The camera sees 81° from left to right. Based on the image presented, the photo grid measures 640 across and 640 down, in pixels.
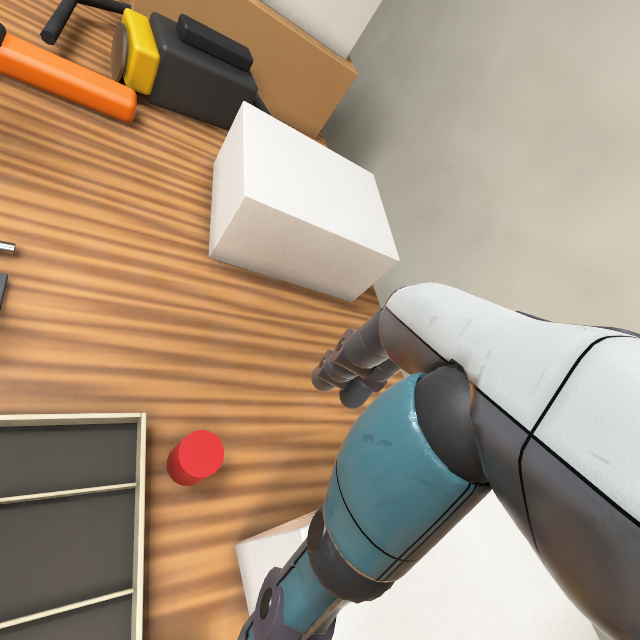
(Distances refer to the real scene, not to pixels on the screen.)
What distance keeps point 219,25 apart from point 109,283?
72.8cm

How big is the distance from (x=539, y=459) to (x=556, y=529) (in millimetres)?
12

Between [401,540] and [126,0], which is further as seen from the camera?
[126,0]

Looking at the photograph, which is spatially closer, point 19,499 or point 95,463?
point 19,499

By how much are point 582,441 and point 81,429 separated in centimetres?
49.6

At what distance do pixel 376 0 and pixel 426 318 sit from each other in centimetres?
114.9

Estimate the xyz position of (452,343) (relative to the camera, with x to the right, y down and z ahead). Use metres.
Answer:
(0.036, 0.006, 0.101)

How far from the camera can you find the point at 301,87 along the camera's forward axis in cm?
103.9

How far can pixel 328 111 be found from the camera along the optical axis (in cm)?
111.6

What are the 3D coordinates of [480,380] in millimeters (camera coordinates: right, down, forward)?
(37, 14, 86)

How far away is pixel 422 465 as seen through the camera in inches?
3.54

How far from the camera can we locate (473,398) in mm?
86

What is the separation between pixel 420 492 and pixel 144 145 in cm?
83.7

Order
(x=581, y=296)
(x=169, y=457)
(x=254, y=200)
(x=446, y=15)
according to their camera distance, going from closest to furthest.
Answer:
(x=169, y=457), (x=254, y=200), (x=581, y=296), (x=446, y=15)

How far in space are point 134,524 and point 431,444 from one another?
0.439 m

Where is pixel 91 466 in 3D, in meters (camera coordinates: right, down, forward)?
(-0.256, 0.164, 0.415)

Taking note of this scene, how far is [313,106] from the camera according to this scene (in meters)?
1.094

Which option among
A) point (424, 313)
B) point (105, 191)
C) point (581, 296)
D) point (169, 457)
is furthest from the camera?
point (581, 296)

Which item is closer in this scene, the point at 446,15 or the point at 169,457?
the point at 169,457

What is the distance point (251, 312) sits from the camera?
67.1 cm

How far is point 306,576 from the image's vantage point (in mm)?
122

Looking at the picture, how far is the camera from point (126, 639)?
1.186 feet

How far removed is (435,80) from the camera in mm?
1267
